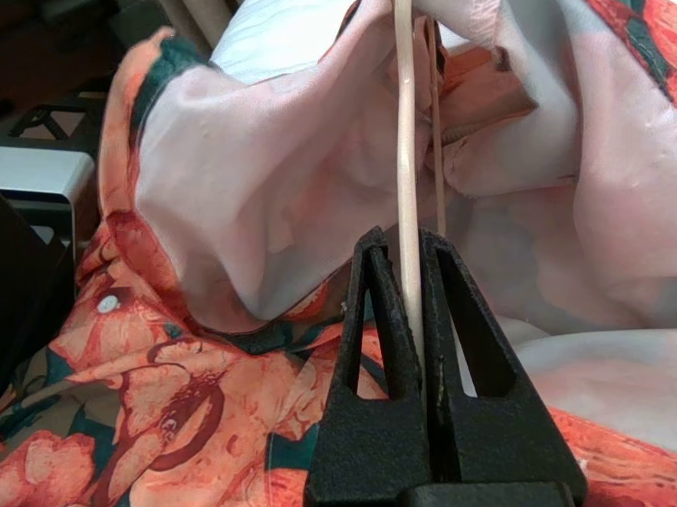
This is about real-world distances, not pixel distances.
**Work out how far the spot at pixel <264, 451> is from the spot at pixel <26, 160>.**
436 mm.

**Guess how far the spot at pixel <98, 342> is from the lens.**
288 mm.

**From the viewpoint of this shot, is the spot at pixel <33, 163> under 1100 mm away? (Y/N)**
Y.

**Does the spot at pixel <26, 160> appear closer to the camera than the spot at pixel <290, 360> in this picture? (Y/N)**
N.

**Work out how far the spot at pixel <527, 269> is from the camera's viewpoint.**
209 mm.

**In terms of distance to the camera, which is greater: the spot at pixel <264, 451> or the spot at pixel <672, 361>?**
The spot at pixel <264, 451>.

